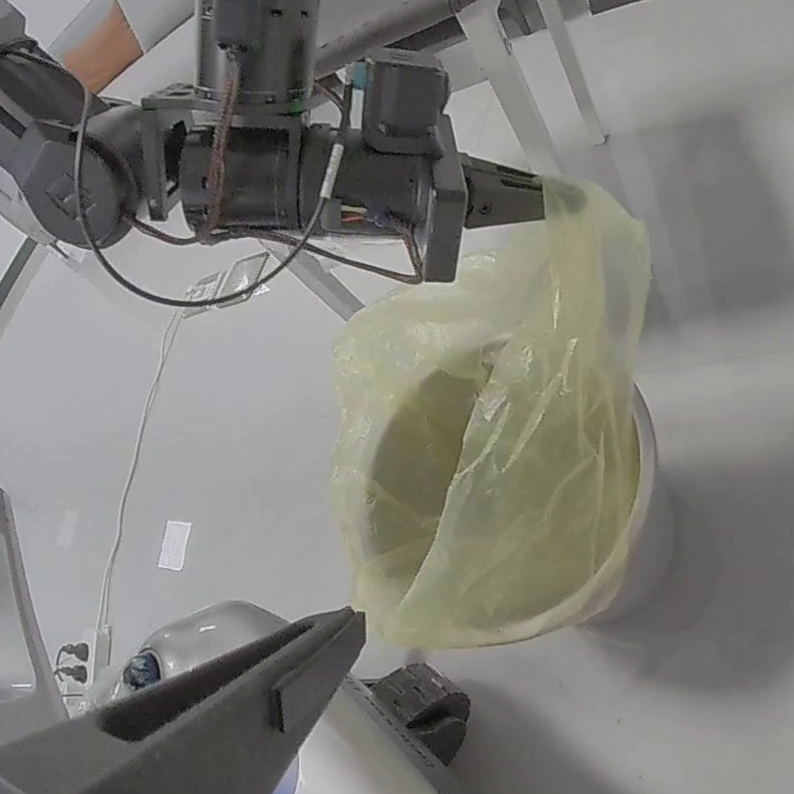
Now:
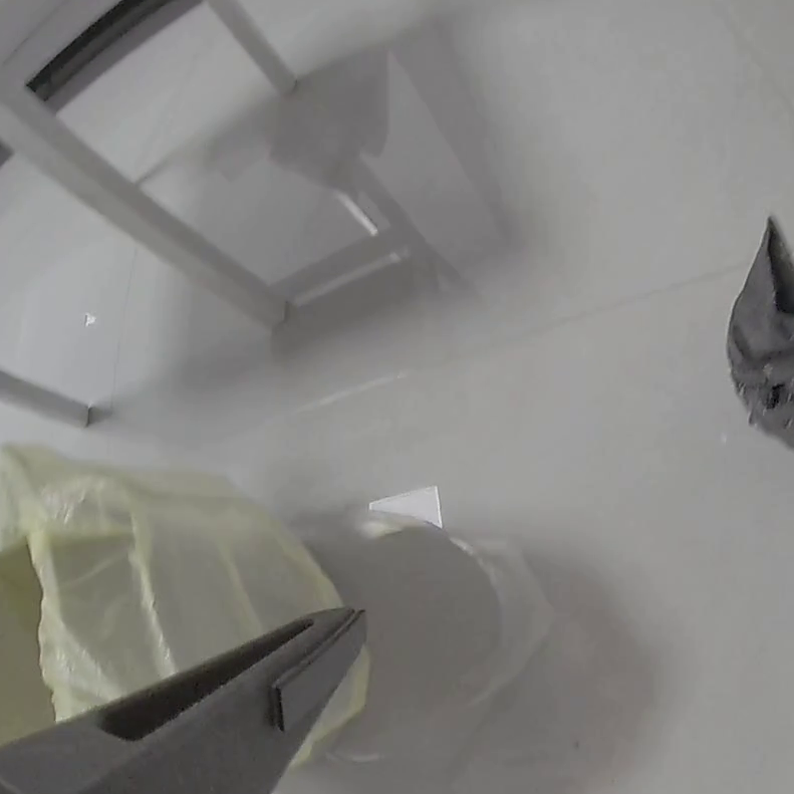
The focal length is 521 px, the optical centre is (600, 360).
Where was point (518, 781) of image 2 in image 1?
[781, 646]
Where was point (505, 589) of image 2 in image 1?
[790, 509]
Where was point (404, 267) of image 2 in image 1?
[719, 291]
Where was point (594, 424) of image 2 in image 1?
out of view
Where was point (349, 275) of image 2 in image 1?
[675, 290]
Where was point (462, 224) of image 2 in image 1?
[763, 269]
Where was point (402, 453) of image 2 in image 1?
[719, 413]
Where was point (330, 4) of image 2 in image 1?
[622, 79]
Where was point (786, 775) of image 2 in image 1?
out of view
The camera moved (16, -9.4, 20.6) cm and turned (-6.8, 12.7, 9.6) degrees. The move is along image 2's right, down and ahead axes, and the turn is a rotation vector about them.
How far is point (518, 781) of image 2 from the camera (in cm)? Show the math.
Same point in image 1: (781, 646)
Lens distortion: too large to triangulate
Estimated depth: about 29.1 cm
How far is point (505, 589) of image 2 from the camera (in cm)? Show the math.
Same point in image 1: (790, 509)
Lens distortion: too large to triangulate
Estimated depth: about 33.9 cm
